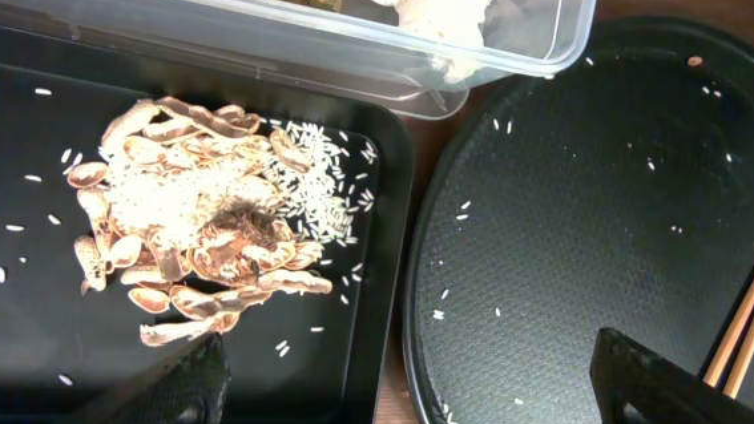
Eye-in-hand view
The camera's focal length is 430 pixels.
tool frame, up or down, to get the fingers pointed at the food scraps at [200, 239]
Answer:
Move the gripper down.
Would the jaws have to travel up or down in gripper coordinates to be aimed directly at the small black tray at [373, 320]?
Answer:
Shift down.
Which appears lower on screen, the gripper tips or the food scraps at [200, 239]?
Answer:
The gripper tips are lower in the photo.
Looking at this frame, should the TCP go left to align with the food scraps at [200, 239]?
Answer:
yes
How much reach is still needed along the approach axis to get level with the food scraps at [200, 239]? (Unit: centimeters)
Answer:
About 11.5 centimeters.
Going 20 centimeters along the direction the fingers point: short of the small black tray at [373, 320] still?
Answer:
no
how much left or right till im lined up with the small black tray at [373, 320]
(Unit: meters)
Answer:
Should be 0.022 meters to the left.
